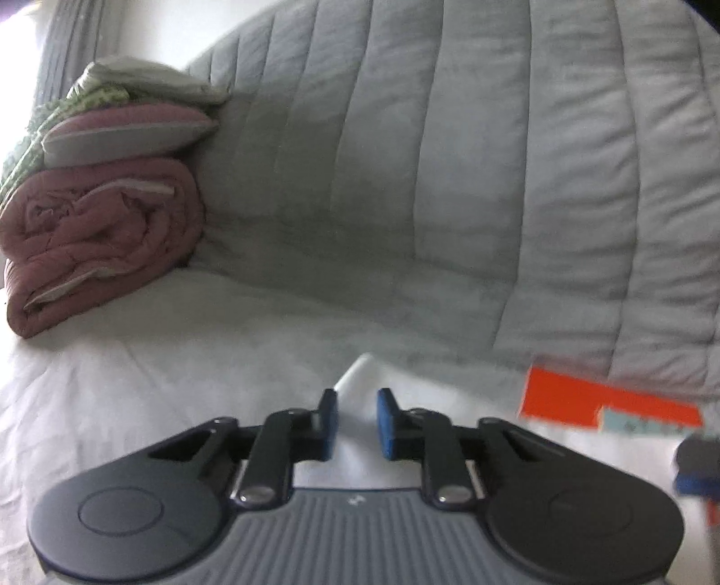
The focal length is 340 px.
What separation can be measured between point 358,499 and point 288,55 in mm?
757

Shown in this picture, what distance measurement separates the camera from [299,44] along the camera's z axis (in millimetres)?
510

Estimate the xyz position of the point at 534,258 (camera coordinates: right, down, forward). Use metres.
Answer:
(0.203, -0.065, 0.341)

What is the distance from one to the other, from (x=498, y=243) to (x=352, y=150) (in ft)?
0.821

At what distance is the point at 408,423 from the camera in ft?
0.334

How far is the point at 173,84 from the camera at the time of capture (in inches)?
21.84

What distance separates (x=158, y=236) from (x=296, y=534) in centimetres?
76.6

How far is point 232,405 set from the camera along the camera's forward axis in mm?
304

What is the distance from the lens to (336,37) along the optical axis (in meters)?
0.456

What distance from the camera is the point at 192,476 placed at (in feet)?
0.202

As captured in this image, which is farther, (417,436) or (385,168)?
(385,168)

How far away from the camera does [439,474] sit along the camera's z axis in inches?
2.66

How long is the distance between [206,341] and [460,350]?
0.313 m

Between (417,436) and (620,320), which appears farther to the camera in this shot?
(620,320)

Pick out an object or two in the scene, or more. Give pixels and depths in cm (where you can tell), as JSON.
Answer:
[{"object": "grey quilted cover", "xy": [450, 158], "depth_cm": 37.0}, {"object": "white cloth", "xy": [360, 383]}, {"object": "rolled pink quilt", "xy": [99, 243], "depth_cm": 54.1}]

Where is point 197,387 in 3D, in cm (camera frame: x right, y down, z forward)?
(-16.9, 7.5, 32.8)

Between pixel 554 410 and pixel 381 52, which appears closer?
pixel 554 410

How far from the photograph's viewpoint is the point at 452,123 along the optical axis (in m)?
0.361
